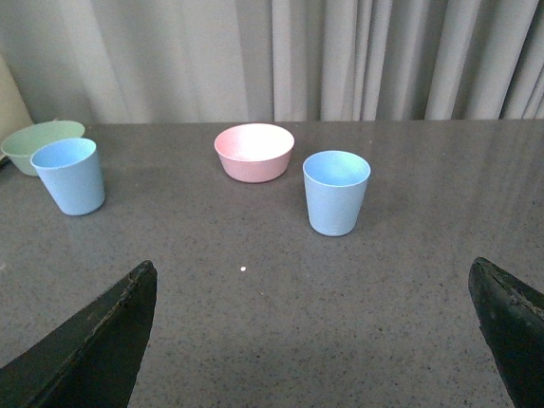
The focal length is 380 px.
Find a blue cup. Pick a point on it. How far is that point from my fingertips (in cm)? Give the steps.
Where the fingertips would meet: at (310, 269), depth ≈ 10.0 cm
Blue cup: at (335, 175), depth ≈ 47.4 cm
Forward = object depth - fingertip depth = 47.4 - 10.0 = 37.4 cm
Right of the fingertips ≈ 6.1 cm
Down from the fingertips ≈ -3.5 cm
Distance = √(forward² + right² + down²) = √(37.4² + 6.1² + (-3.5)²) = 38.1 cm
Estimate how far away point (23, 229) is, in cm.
47.6
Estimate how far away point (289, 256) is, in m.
0.431
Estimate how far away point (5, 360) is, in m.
0.327
